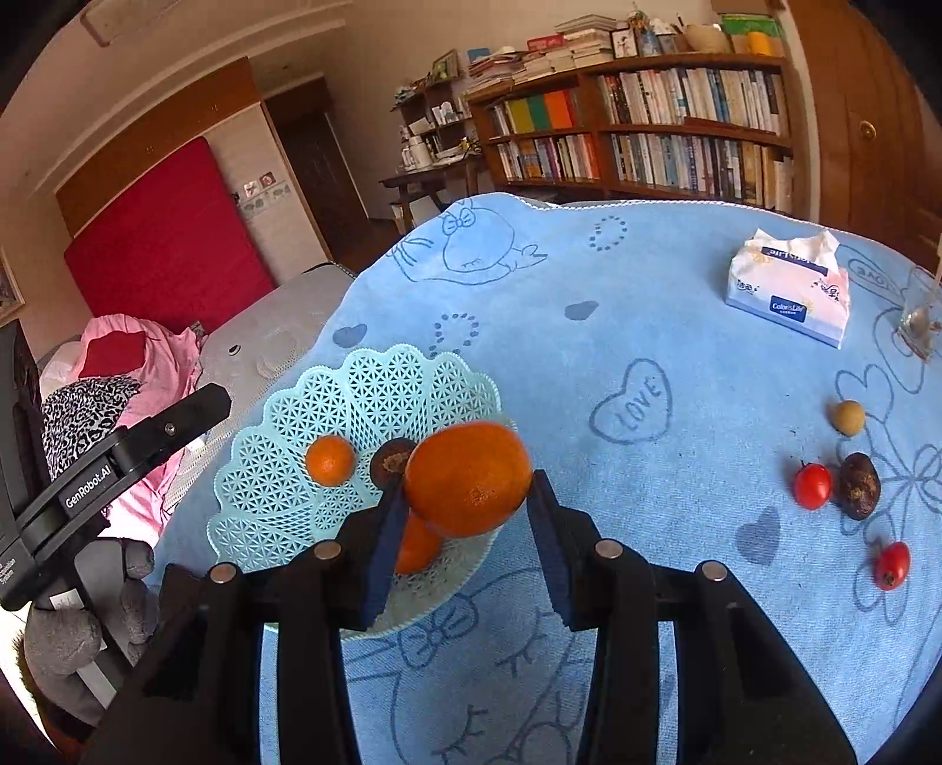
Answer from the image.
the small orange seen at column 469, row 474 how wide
4.0 centimeters
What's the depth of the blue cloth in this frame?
22.4 centimeters
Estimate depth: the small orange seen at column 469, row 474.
10.3 centimeters
